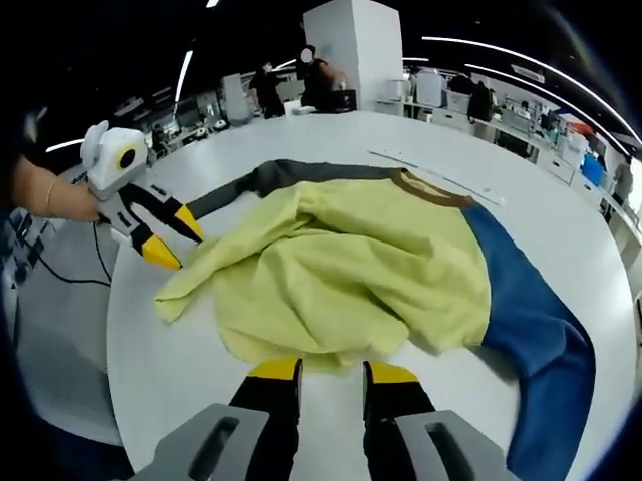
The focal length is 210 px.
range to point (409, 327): 0.143 metres
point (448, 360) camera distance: 0.122 metres
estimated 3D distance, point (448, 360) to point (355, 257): 0.114 metres
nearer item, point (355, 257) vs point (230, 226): point (355, 257)
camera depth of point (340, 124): 0.695 metres
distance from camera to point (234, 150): 0.593 metres
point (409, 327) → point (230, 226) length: 0.245 metres
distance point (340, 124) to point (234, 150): 0.407 metres
